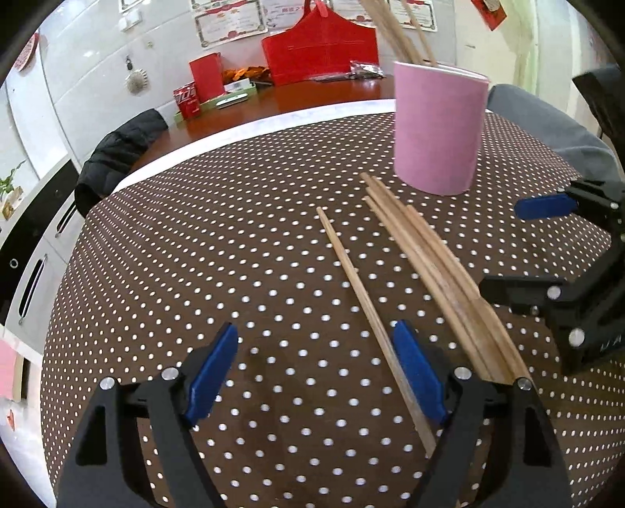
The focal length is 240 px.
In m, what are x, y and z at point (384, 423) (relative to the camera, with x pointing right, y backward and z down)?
(0.033, -0.092, 0.077)

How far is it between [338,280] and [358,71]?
0.85m

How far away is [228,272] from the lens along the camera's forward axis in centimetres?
16.0

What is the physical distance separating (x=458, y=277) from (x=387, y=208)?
0.250 feet

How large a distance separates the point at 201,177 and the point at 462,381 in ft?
1.03

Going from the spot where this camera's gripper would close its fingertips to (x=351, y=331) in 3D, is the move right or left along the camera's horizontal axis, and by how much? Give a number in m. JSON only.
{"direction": "right", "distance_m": 0.020}

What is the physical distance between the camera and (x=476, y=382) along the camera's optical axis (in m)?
0.06

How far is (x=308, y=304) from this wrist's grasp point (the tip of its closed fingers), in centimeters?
1.3

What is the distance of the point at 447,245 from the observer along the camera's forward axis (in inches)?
5.91

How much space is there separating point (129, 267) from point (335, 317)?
0.20 m

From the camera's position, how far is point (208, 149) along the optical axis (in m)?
0.32

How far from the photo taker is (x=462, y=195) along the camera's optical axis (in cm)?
18.2

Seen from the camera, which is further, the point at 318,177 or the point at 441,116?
the point at 318,177

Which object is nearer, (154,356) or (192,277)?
(154,356)

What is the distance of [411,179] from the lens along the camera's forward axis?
19.3 centimetres

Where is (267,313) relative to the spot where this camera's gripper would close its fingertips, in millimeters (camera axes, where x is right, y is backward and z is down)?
(-27, -7, -4)

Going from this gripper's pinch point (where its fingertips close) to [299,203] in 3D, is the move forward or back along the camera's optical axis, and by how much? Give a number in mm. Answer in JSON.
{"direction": "forward", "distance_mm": 70}

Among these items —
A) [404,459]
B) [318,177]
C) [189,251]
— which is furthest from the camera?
[318,177]

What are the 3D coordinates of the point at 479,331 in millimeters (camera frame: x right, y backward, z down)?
(91, -106, 39)

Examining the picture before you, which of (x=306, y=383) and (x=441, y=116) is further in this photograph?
(x=441, y=116)

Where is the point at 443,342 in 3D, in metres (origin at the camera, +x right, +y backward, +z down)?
(0.070, -0.112, 0.044)

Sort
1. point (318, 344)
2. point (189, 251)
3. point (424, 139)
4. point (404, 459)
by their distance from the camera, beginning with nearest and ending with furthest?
point (404, 459)
point (318, 344)
point (424, 139)
point (189, 251)

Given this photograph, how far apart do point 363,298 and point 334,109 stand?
0.36 m

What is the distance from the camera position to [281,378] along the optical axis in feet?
0.37

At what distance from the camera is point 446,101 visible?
123 millimetres

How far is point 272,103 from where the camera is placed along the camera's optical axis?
1.548 ft

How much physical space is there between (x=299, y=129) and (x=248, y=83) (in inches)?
23.88
